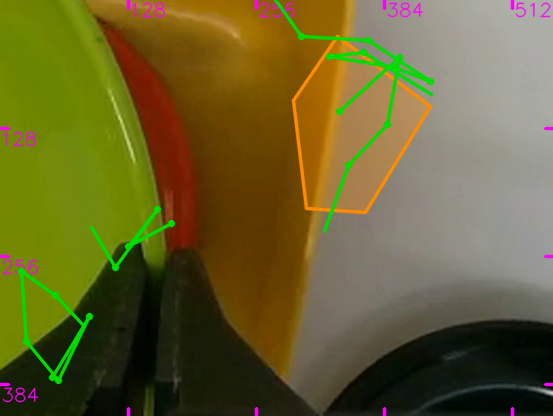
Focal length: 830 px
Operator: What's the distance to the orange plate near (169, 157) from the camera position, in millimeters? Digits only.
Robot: 261
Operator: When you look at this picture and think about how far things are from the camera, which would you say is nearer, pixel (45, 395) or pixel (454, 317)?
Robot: pixel (45, 395)
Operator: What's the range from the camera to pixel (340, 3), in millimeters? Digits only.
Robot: 194
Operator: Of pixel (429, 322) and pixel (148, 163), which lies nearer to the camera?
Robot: pixel (148, 163)
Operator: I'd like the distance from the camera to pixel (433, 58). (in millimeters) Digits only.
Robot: 305
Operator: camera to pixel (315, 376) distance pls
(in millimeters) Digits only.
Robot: 304
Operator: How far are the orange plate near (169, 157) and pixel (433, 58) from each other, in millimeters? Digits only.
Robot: 108
